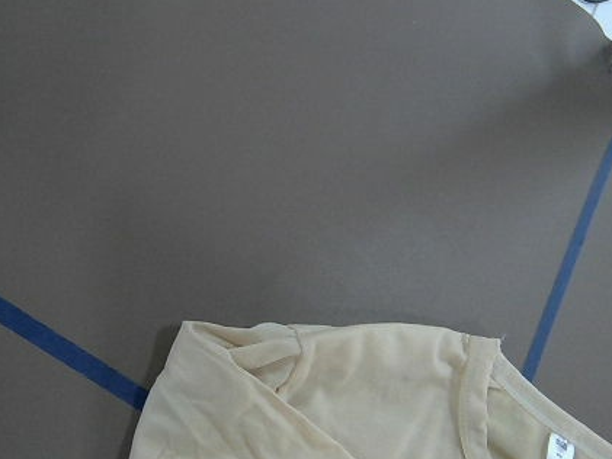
The camera sees point (21, 159) at a depth of 31.9 cm.
The camera sees point (385, 446) at a depth of 37.1 cm.
The camera sees point (281, 433) at a depth of 34.3 cm.
The camera sees point (547, 432) at a depth of 42.4 cm.
The camera sees point (426, 257) at a depth of 41.4 cm.
